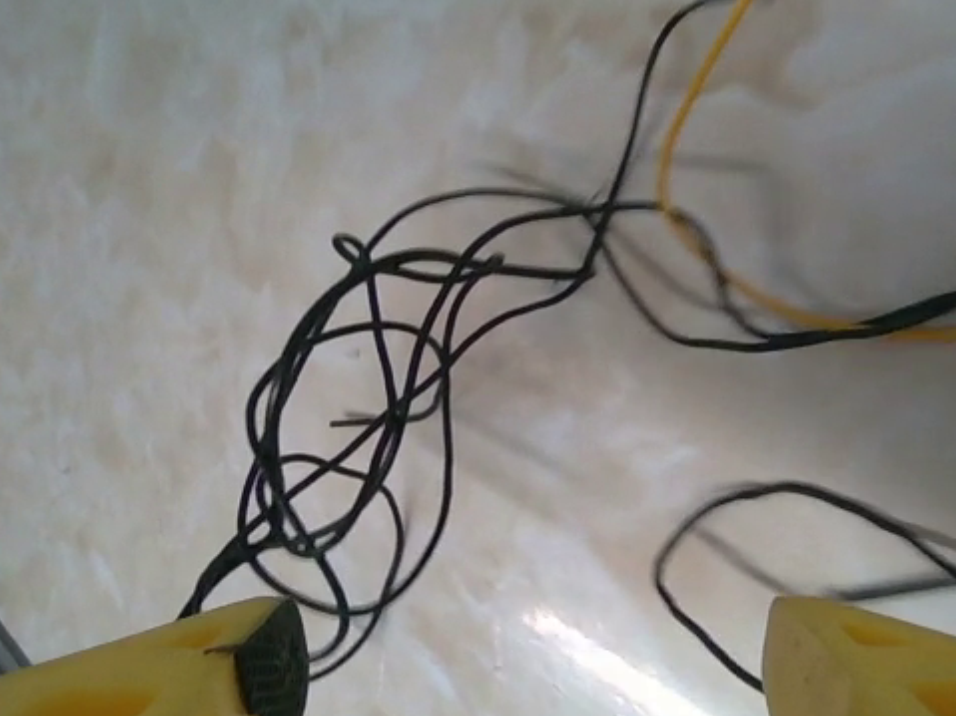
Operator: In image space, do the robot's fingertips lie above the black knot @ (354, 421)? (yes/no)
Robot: no
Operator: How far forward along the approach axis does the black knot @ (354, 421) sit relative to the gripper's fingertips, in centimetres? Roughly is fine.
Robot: 12 cm
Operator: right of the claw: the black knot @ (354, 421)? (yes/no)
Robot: no
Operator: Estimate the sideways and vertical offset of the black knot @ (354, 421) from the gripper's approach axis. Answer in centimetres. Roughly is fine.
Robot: left 5 cm and down 4 cm
